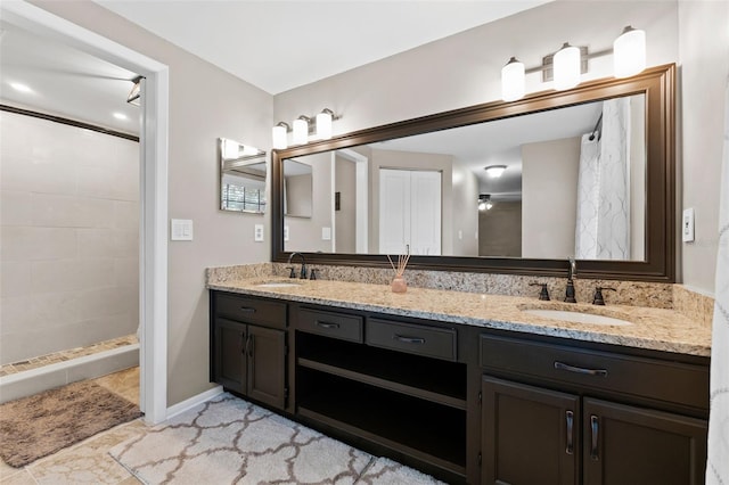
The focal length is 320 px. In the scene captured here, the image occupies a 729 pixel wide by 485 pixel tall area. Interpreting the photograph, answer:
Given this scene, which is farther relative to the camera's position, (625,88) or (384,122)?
(384,122)

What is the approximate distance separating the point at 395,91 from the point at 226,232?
155cm

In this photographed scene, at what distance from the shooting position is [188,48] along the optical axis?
2.07 m

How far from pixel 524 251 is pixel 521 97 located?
81 cm

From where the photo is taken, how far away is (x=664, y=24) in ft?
4.66

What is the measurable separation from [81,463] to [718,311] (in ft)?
8.18

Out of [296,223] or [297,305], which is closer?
[297,305]

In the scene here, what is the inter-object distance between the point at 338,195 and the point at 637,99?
1766mm

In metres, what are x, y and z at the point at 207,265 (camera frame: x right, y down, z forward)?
(-1.09, 0.16, 2.23)

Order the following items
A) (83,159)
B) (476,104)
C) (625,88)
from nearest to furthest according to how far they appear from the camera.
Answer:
(625,88), (476,104), (83,159)

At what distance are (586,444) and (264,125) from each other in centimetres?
276

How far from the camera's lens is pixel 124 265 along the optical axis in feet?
10.5

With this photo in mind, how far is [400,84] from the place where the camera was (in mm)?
2107

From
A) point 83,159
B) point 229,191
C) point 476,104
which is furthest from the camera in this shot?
point 83,159

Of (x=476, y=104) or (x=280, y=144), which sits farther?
(x=280, y=144)

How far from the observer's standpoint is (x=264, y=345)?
1934 mm

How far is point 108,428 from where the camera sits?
6.09 ft

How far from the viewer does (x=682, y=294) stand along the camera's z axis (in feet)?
4.31

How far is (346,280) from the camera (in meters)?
2.34

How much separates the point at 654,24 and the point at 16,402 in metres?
4.20

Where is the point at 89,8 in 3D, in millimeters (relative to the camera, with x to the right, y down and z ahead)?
(-1423, -1211, 1656)

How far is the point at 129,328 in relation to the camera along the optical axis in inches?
128

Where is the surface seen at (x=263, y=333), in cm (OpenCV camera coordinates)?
(-61, 54, 192)
